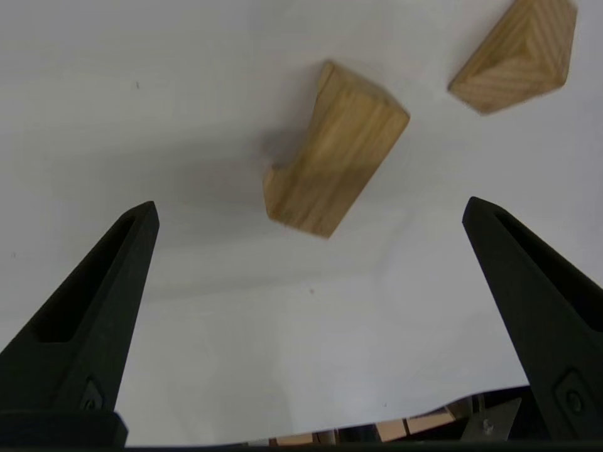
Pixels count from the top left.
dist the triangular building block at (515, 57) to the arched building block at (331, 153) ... 7.3 centimeters.
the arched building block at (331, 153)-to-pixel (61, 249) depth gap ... 4.3 centimeters.
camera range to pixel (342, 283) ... 23.1 centimeters.
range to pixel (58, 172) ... 16.7 centimeters.
